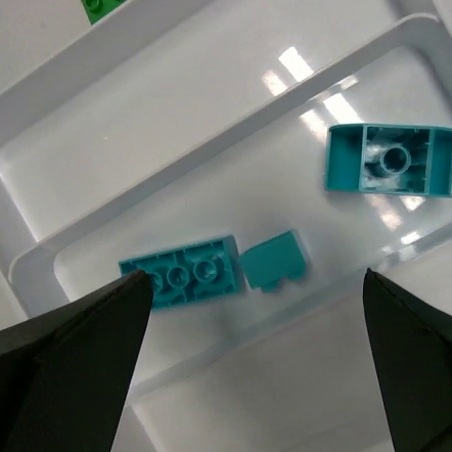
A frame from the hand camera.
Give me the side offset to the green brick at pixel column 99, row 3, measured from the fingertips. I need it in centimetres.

left by 9.6

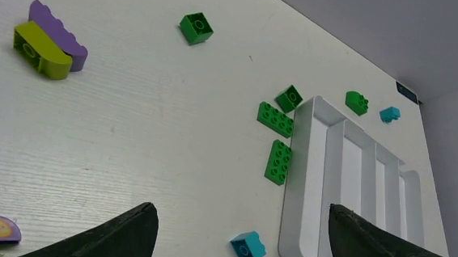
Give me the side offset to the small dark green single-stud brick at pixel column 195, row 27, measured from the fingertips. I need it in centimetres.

left by 7.4

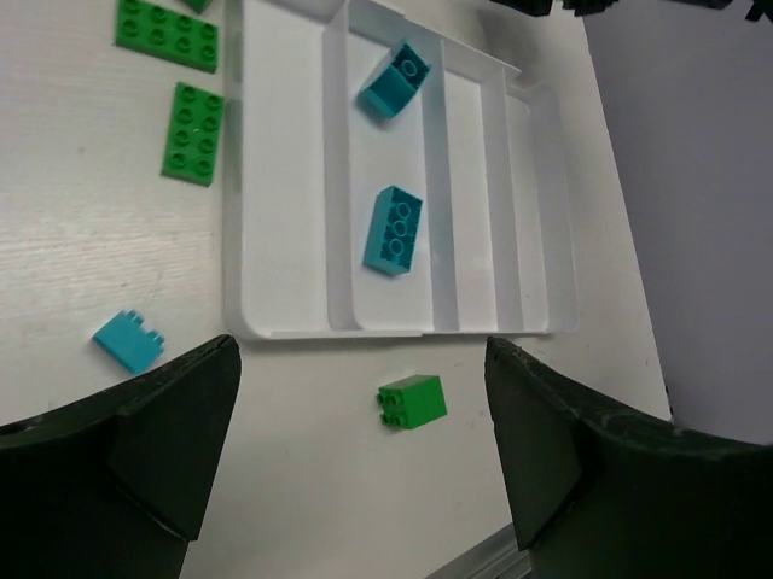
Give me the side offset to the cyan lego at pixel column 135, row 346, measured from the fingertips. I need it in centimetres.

left by 12.7

